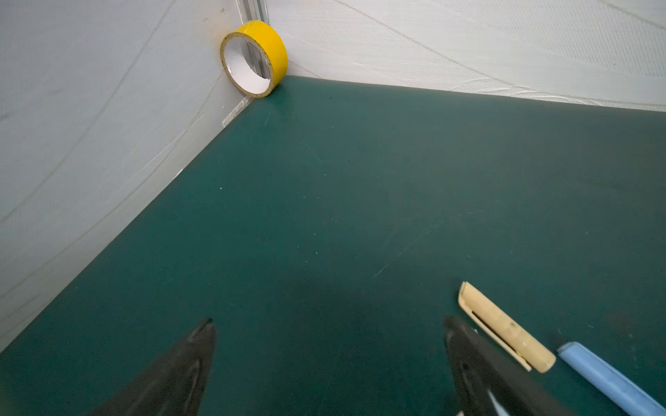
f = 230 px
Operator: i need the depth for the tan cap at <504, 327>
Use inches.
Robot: around 5.9 in
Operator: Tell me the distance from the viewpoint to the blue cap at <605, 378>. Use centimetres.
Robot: around 13.1 cm
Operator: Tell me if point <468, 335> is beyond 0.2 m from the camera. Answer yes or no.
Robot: no
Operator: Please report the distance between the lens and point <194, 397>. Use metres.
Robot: around 0.083 m
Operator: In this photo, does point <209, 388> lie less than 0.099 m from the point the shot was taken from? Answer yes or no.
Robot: no
